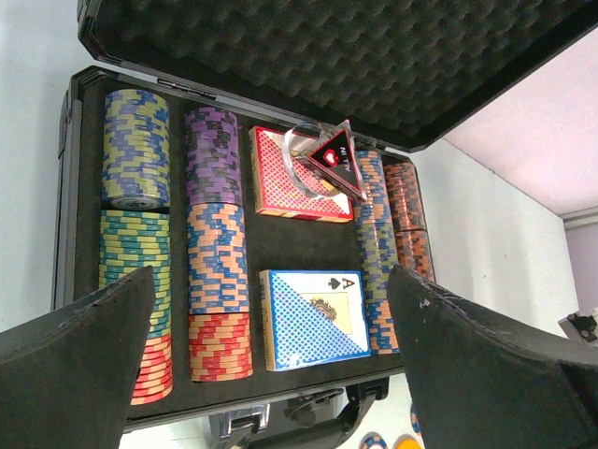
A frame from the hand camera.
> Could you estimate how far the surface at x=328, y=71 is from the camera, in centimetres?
32.0
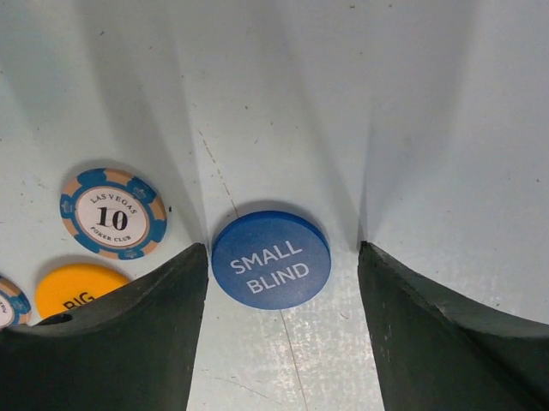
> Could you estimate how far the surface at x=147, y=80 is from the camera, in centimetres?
11.9
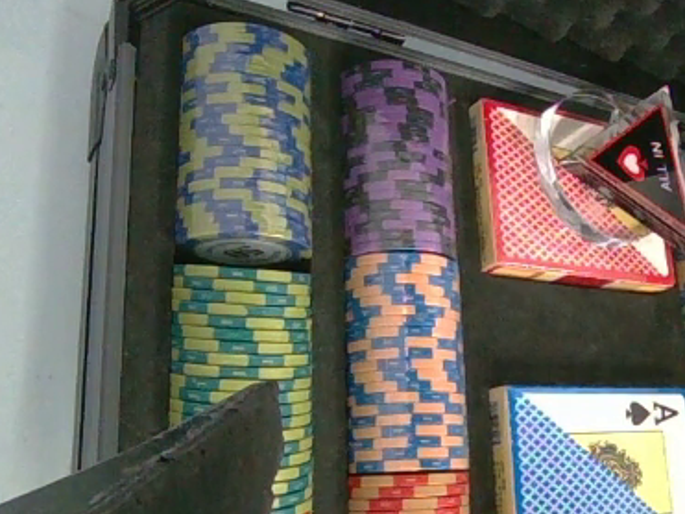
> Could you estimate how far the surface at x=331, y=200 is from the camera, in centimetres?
26.0
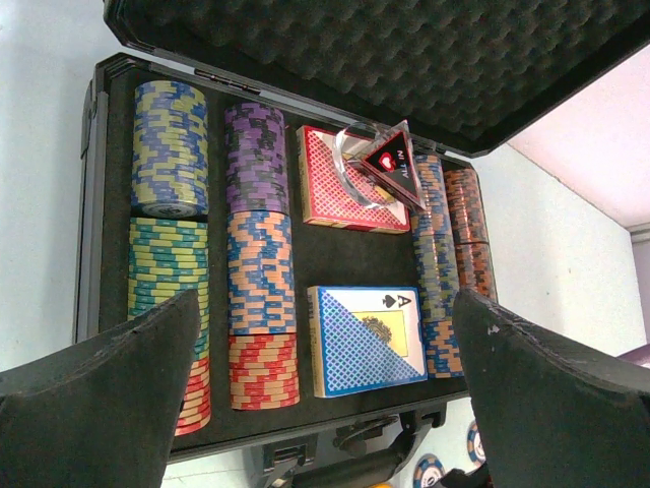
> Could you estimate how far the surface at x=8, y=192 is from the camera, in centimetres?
23.0
